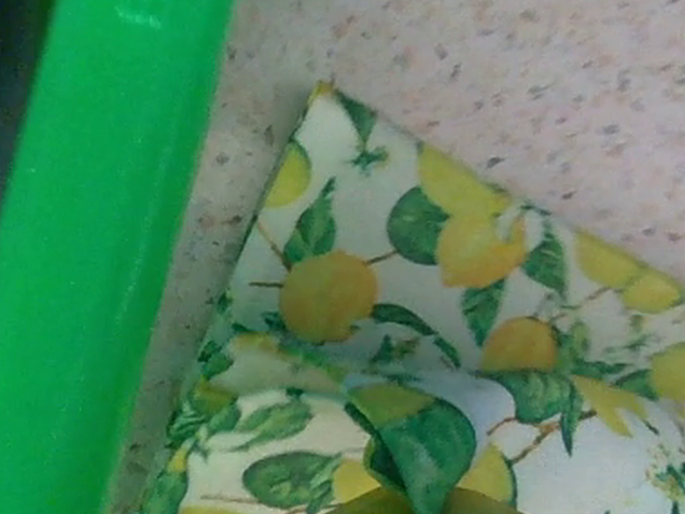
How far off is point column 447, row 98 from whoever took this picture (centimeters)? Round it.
About 18 centimeters

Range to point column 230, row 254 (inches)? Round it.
About 7 inches

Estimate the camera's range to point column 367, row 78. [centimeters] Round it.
About 18 centimeters

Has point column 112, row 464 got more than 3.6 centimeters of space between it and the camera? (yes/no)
Yes

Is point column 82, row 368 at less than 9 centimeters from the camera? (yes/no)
Yes

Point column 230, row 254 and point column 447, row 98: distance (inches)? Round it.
About 3 inches

